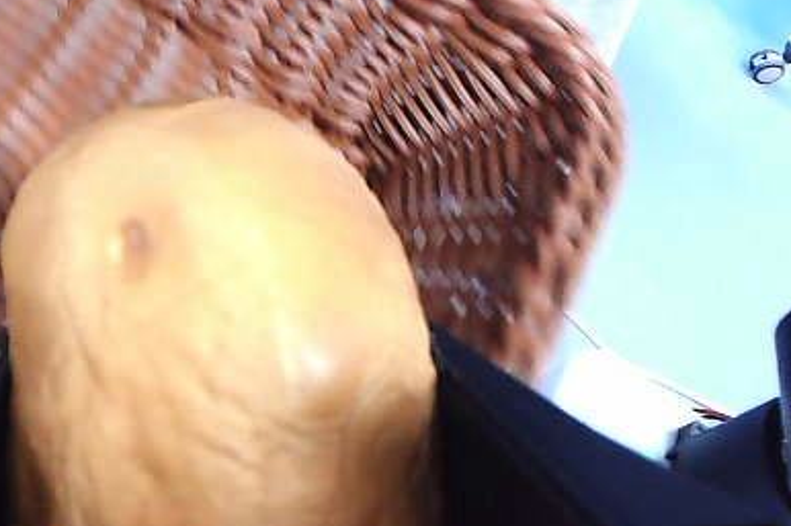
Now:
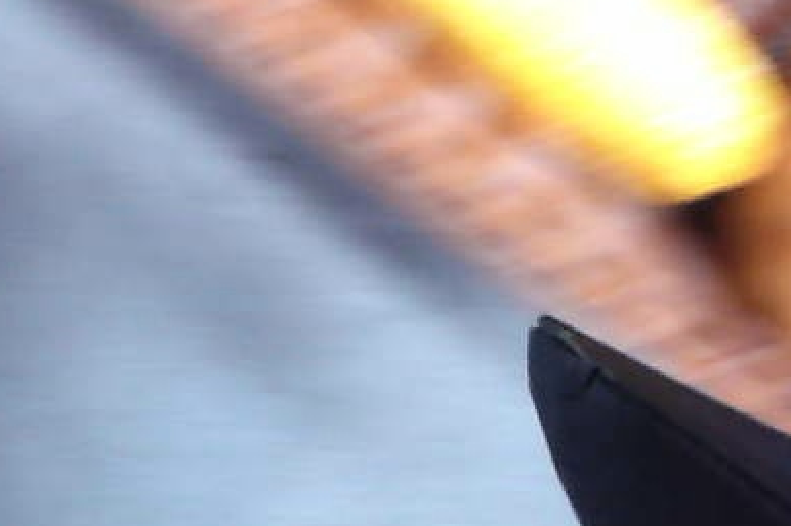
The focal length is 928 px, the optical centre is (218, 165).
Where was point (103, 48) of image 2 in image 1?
out of view
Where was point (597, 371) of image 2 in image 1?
on the gripper
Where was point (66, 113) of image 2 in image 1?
out of view
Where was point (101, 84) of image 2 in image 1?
out of view
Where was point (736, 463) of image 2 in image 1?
on the gripper
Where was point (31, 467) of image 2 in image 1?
out of view
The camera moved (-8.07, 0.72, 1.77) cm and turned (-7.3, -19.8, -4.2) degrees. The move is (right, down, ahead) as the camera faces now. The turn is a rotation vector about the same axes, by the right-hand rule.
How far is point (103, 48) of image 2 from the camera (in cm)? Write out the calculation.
Match in image 1: out of view, so can't triangulate
Estimated depth ≈ 35.7 cm
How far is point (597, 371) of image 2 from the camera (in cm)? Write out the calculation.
Match in image 1: it moves with the camera, so can't triangulate
Estimated depth ≈ 11.1 cm
